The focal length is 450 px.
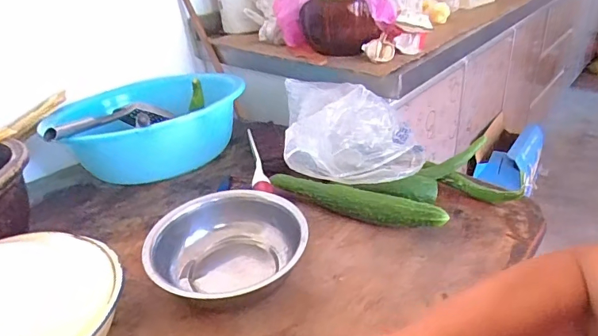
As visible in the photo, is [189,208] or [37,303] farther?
[189,208]

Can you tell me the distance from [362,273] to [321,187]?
158 millimetres

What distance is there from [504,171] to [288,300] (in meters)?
1.06

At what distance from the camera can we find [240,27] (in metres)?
1.19

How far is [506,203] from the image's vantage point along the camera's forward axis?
0.68m

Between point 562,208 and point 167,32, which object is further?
point 562,208

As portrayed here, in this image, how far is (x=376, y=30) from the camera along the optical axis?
2.945 feet

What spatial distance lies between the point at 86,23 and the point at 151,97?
663 mm

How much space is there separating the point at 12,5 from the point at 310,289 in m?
1.48

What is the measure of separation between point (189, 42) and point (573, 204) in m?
1.55

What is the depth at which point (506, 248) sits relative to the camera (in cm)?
60.7

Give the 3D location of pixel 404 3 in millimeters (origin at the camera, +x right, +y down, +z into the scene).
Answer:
(250, -385, 1058)

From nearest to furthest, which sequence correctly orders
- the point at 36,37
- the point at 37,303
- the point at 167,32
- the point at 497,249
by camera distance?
1. the point at 37,303
2. the point at 497,249
3. the point at 167,32
4. the point at 36,37

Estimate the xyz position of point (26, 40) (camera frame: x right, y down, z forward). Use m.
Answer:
(-0.890, -0.415, 1.587)

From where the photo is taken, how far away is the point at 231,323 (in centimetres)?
53.6

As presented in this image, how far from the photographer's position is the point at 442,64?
97.9cm

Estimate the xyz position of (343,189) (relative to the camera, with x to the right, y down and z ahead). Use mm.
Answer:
(69, 32, 678)

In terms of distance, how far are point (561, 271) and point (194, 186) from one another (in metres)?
0.63

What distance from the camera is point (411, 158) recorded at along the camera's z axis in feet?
2.41

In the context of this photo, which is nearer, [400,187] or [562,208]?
[400,187]

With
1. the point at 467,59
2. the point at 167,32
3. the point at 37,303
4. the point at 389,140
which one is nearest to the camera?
the point at 37,303

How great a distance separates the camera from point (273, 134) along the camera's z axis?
916 millimetres

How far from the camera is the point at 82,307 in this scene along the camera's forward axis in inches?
18.97
